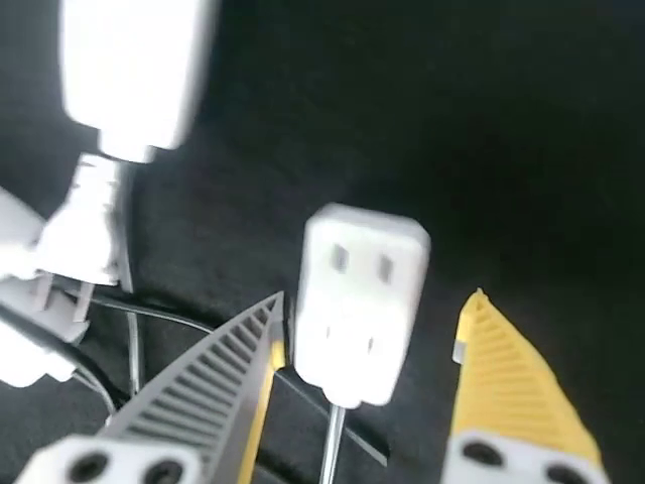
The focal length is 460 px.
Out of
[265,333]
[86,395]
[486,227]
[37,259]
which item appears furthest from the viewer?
[86,395]

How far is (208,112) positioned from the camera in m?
0.147

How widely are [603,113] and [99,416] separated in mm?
204

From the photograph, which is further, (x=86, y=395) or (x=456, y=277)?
(x=86, y=395)

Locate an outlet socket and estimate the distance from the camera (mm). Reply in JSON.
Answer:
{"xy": [353, 323], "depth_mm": 127}

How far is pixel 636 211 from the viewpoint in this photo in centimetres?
12.3

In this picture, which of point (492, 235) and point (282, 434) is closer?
point (492, 235)

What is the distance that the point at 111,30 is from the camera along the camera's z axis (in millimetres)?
117

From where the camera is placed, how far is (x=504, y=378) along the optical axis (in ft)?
0.307

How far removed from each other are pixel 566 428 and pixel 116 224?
137 millimetres

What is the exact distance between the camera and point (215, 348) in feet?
0.340

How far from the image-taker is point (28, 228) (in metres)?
0.156

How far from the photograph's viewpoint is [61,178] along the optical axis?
0.166 metres

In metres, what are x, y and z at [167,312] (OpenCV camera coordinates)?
(-0.052, 0.027, 0.166)

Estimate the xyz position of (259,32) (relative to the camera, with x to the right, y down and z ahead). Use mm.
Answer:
(-16, -61, 137)

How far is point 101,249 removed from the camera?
0.151m

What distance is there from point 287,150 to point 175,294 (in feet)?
0.219

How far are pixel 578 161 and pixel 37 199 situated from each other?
0.180 m
